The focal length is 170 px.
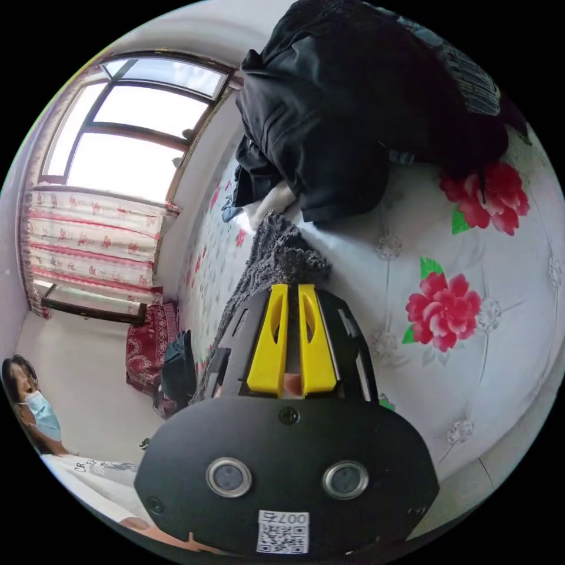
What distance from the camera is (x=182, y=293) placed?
1.662 m

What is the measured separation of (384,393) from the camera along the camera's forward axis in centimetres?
15.4

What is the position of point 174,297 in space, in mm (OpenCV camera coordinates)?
(-1462, 100, 1921)

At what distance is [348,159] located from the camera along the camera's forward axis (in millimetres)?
135

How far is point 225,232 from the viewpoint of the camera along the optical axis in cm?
72.8

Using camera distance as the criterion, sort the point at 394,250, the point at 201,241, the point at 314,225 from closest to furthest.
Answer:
the point at 394,250
the point at 314,225
the point at 201,241

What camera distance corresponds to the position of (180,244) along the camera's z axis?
1.608 metres

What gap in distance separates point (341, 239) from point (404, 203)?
107mm

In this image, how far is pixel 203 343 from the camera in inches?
29.84

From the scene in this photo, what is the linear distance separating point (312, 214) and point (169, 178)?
204.9 cm

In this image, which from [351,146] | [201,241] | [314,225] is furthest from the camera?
[201,241]

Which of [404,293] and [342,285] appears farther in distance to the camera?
[342,285]

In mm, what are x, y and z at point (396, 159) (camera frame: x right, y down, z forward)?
(149, -173, 147)

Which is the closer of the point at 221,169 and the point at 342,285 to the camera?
the point at 342,285

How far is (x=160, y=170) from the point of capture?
4.009ft

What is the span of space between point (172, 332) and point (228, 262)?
1562 millimetres

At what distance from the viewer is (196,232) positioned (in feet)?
4.881

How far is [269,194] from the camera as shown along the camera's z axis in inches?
13.42

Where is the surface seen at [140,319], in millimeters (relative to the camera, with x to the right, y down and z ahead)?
(-1678, 348, 1489)

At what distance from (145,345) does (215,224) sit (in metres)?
1.502

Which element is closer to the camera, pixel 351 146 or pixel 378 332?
pixel 351 146

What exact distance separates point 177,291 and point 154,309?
0.384m

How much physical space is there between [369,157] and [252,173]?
0.294m
